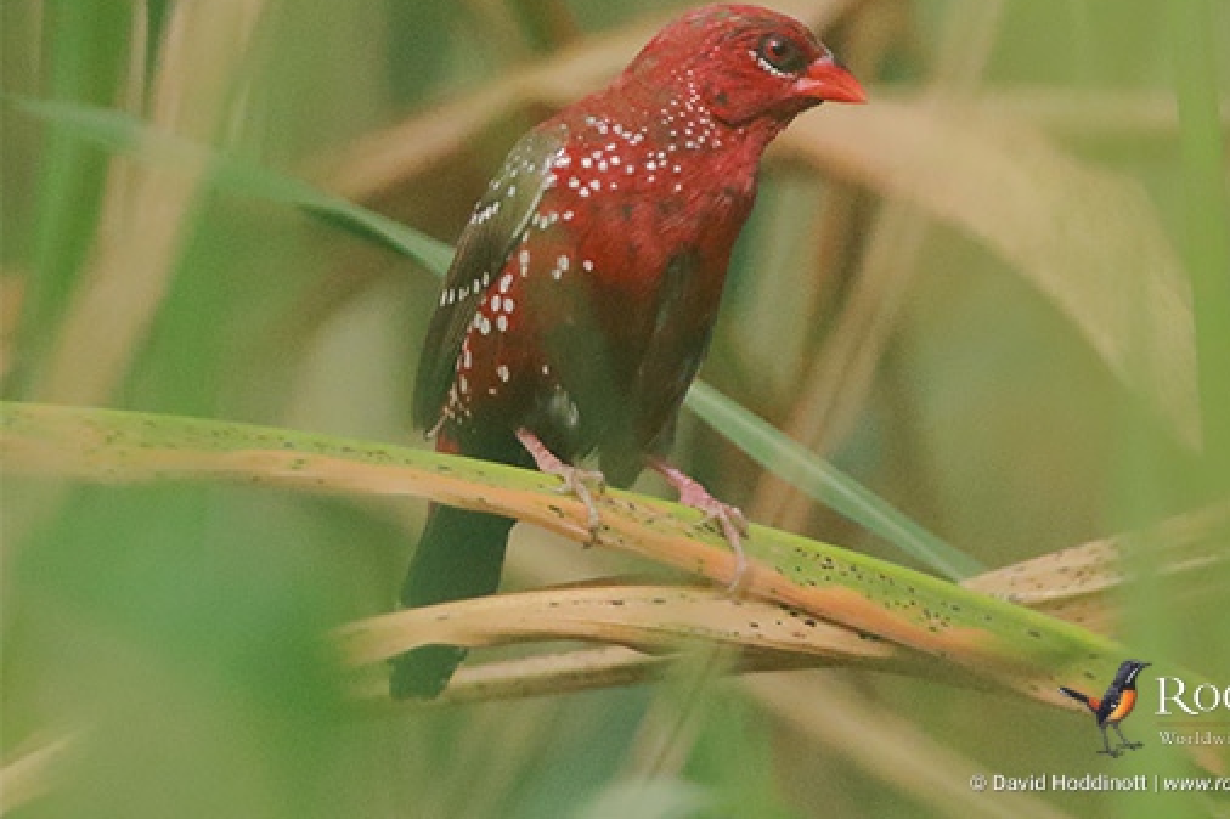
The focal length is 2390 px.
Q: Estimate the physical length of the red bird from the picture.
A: 4.0 inches.
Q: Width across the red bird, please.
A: 1.4 inches.
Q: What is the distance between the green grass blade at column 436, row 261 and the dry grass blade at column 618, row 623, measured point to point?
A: 2.2 inches.
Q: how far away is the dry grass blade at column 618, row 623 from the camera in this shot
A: 11.6 inches.
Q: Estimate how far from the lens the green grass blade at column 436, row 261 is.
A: 12.4 inches.
